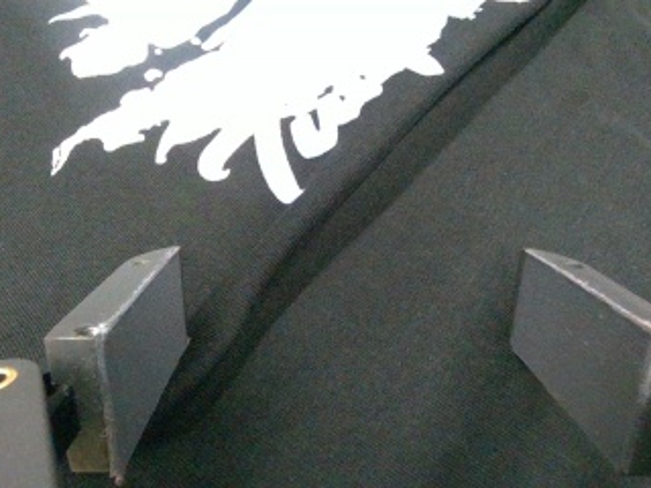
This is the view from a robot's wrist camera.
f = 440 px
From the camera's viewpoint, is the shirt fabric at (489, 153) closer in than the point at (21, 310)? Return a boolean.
False
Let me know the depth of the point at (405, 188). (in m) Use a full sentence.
Relative to the camera, the point at (405, 188) sits at a depth of 0.136 m.
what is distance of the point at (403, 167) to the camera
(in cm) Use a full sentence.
The estimated depth of the point at (403, 167) from the camera is 14.0 cm.
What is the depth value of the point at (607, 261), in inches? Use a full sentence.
In this image, the depth of the point at (607, 261) is roughly 4.8 in.
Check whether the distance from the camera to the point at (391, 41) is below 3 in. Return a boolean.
False
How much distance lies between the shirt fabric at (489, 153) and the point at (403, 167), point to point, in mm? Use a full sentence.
Going straight from the shirt fabric at (489, 153) to the point at (403, 167) covers 30 mm.
